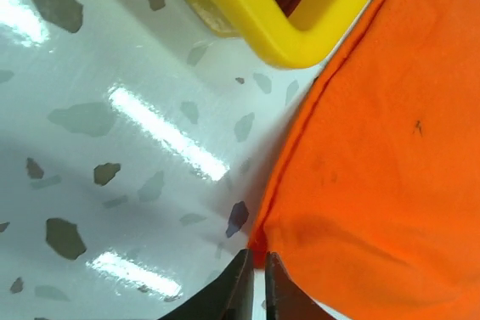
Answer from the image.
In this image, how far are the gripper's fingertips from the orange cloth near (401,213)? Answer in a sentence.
The gap between the jaw tips and the orange cloth is about 171 mm.
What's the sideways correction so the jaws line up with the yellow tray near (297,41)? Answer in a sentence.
The arm's lateral step to align the jaws with the yellow tray is 15 mm to the right.
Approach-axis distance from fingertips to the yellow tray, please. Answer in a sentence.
In the pointing direction, the distance still to close between the jaws and the yellow tray is 34 mm.
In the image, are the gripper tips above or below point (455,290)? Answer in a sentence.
In the image, the gripper tips are above point (455,290).
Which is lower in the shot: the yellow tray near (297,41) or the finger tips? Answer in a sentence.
In the shot, the finger tips appear lower than the yellow tray near (297,41).
